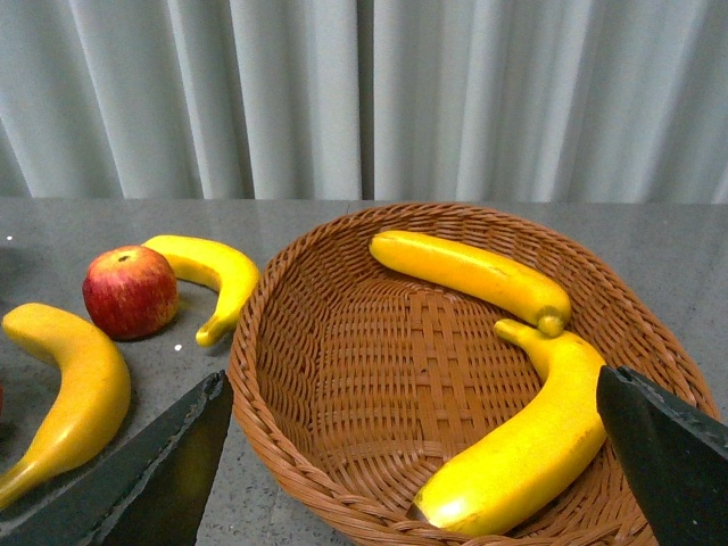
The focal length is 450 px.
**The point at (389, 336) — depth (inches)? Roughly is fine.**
~14 in

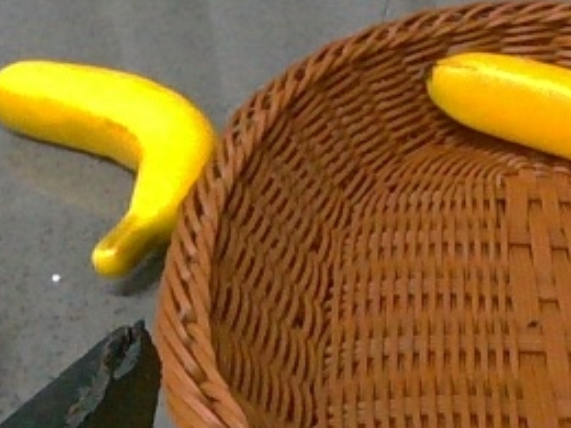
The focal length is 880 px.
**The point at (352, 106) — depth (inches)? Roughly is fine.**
~16 in

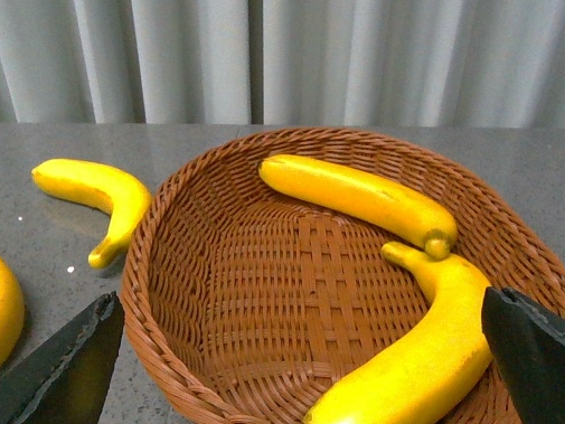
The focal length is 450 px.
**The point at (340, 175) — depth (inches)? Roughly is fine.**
~15 in

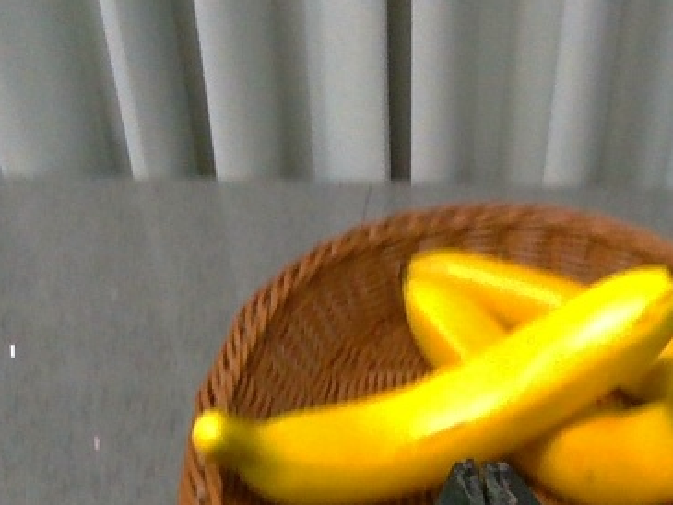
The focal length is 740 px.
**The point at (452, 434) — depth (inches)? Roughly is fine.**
~11 in

